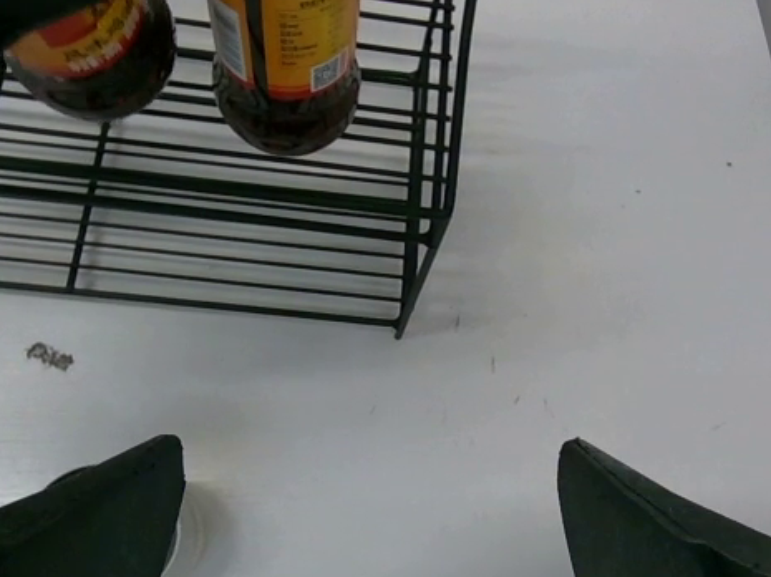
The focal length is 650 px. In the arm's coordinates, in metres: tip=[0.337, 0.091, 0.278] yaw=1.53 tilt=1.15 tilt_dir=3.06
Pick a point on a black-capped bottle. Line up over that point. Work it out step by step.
Black-capped bottle: at (284, 30)
Spot straight below the gripper: (348, 518)
Gap right in the image ≈ -0.030 m
Gap up in the image ≈ 0.155 m
Image right, in the arm's axes = (cos(yaw), sin(yaw)) = (cos(1.53), sin(1.53)) = (0.041, 0.999)
Image up, in the arm's axes = (-sin(yaw), cos(yaw)) = (-0.999, 0.041)
Move = gap right × image right + gap up × image up = -0.030 × (0.041, 0.999) + 0.155 × (-0.999, 0.041) = (-0.156, -0.024) m
Target = tip + move = (0.337, 0.091) + (-0.156, -0.024) = (0.181, 0.067) m
Length of the move = √((-0.156)² + (-0.024)²) = 0.158 m
Lined up before the move (within 0.02 m)? 0.158 ≥ 0.02, so no
